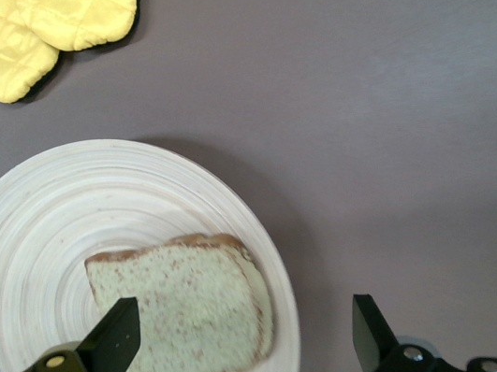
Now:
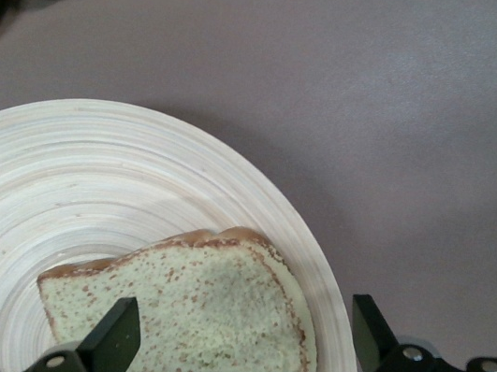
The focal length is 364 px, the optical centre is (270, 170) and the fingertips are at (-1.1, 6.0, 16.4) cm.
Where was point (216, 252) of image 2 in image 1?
[204, 252]
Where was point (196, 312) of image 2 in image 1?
[190, 292]
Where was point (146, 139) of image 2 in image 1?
[159, 168]
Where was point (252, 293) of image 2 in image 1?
[227, 282]
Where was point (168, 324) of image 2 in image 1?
[171, 299]
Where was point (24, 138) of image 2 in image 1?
[77, 164]
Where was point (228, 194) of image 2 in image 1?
[216, 210]
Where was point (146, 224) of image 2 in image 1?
[159, 227]
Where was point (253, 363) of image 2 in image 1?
[227, 329]
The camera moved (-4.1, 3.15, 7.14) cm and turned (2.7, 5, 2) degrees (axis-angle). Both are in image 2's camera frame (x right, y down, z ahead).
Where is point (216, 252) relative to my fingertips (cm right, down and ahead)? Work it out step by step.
In image 1: (204, 252)
Lens distortion: small
With the camera's turn undone = (204, 252) rotated by (-2.7, -5, -2) degrees = (173, 275)
Shift in x = 173 - 216 = -43 px
Pixels from centre = 173 - 270 = -97 px
Depth = (focal length × move right - pixels from centre × move ahead) / shift = (364 × (-4.1) - (-97) × 7.14) / (-43) = (-1492.4 - (-692.58)) / (-43) = -799.82 / (-43) = 18.6 cm
Right of the camera = (x - centre x) × depth / focal length = (216 - 270) × 18.6 / 364 = -2.8 cm
Down from the camera = (y - centre y) × depth / focal length = (252 - 170) × 18.6 / 364 = 4.2 cm
Offset = (right, down, depth) - fingertips = (-2.8, 4.2, 18.6) - (-1.1, 6.0, 16.4) = (-1.7, -1.8, 2.2) cm
Would the fingertips close on that exact spot? no
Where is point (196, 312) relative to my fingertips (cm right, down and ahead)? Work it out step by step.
In image 1: (190, 292)
Lens distortion: small
With the camera's turn undone = (190, 292) rotated by (-2.7, -5, -2) degrees = (159, 318)
Shift in x = 159 - 196 = -37 px
Pixels from centre = 159 - 270 = -111 px
Depth = (focal length × move right - pixels from centre × move ahead) / shift = (364 × (-4.1) - (-111) × 7.14) / (-37) = (-1492.4 - (-792.54)) / (-37) = -699.86 / (-37) = 18.9 cm
Right of the camera = (x - centre x) × depth / focal length = (196 - 270) × 18.9 / 364 = -3.8 cm
Down from the camera = (y - centre y) × depth / focal length = (312 - 170) × 18.9 / 364 = 7.4 cm
Offset = (right, down, depth) - fingertips = (-3.8, 7.4, 18.9) - (-1.1, 6.0, 16.4) = (-2.7, 1.4, 2.5) cm
Would the fingertips close on that exact spot? no
